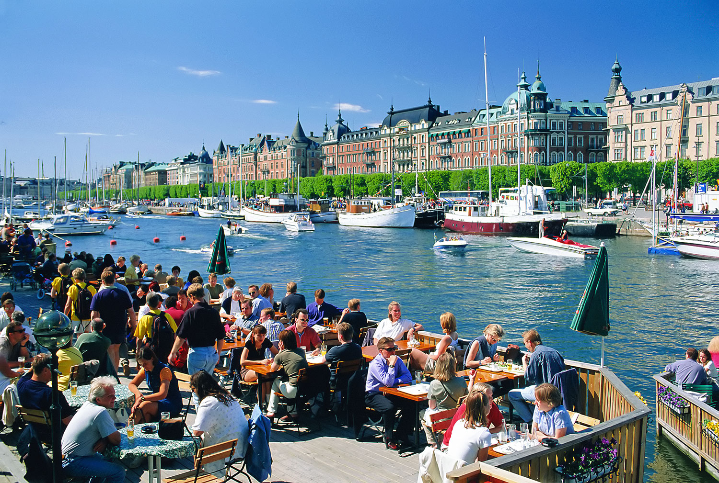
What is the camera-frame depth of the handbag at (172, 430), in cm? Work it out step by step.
Edges: (158, 430), (184, 430)
Real size across the view: about 24.3 cm
Size in pixels = 184 - 158 = 26 px
Focal length: about 590 px
Depth = focal length * real size / size in pixels = 590 * 24.3 / 26 = 551.4 cm
